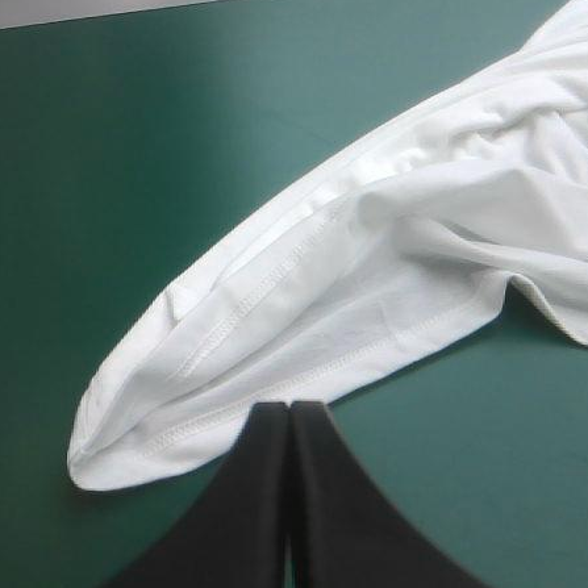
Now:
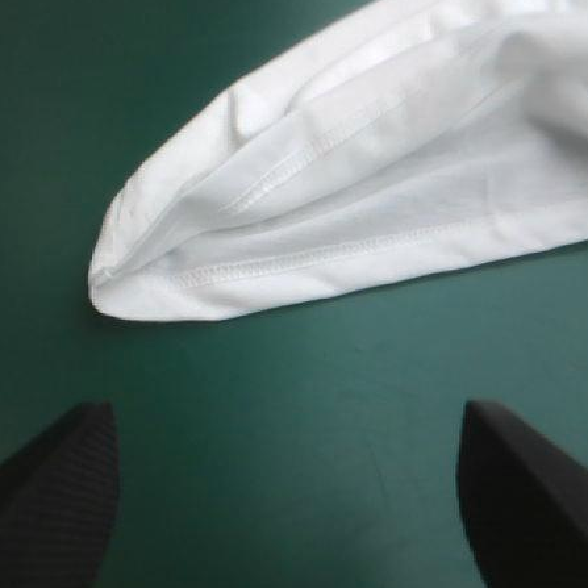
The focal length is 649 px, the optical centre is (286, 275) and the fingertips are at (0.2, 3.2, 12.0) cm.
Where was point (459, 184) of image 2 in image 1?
[360, 316]
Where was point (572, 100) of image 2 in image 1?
[428, 234]
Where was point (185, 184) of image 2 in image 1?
[136, 366]
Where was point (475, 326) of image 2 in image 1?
[402, 423]
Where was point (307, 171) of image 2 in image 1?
[234, 333]
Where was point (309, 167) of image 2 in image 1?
[236, 330]
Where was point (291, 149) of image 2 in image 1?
[218, 319]
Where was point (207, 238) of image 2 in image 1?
[164, 408]
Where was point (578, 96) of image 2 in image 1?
[431, 230]
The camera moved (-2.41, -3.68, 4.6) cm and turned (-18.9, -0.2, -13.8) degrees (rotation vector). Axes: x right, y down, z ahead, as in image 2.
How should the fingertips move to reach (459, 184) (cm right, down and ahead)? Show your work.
Match in image 1: (360, 316)
Lens distortion: small
Corrected for the turn = (360, 316) rotated by (18.9, 0.2, 13.8) degrees = (379, 117)
Disparity in x = 379 - 459 = -80 px
Pixels from centre = 379 - 286 = 93 px
Depth = (focal length * move right - pixels from centre * move ahead) / disparity = (649 * (-2.41) - 93 * 4.6) / (-80) = (-1564.09 - 427.8) / (-80) = -1991.89 / (-80) = 24.9 cm
Right of the camera = (x - centre x) * depth / focal length = (459 - 286) * 24.9 / 649 = 6.6 cm
Down from the camera = (y - centre y) * depth / focal length = (184 - 275) * 24.9 / 649 = -3.5 cm
From the fingertips = (right, down, depth) - fingertips = (6.6, -3.5, 24.9) - (0.2, 3.2, 12.0) = (6.4, -6.7, 12.9) cm
Between the fingers? no
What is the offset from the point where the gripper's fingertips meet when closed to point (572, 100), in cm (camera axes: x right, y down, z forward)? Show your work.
Match in image 1: (428, 234)
Lens distortion: small
Corrected for the turn = (428, 234) rotated by (18.9, 0.2, 13.8) degrees = (474, 48)
Disparity in x = 474 - 572 = -98 px
Pixels from centre = 474 - 286 = 188 px
Depth = (focal length * move right - pixels from centre * move ahead) / disparity = (649 * (-2.41) - 188 * 4.6) / (-98) = (-1564.09 - 864.8) / (-98) = -2428.89 / (-98) = 24.8 cm
Right of the camera = (x - centre x) * depth / focal length = (572 - 286) * 24.8 / 649 = 10.9 cm
Down from the camera = (y - centre y) * depth / focal length = (100 - 275) * 24.8 / 649 = -6.7 cm
From the fingertips = (right, down, depth) - fingertips = (10.9, -6.7, 24.8) - (0.2, 3.2, 12.0) = (10.7, -9.9, 12.8) cm
Between the fingers? no
